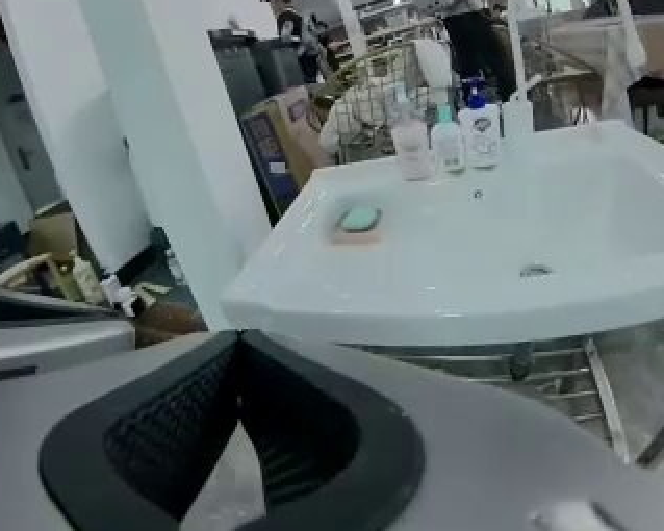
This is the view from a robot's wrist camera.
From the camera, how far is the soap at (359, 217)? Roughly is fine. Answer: The distance from the camera to the soap at (359, 217) is 63 cm.
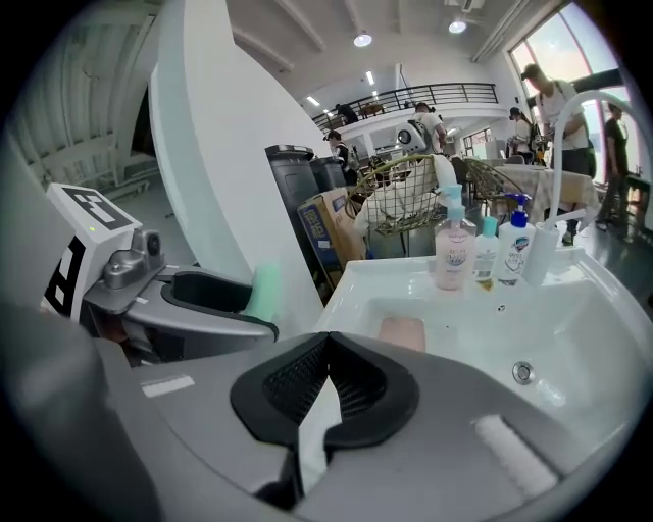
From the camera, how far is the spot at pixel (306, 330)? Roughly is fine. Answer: The distance from the camera to the spot at pixel (306, 330) is 60 cm.
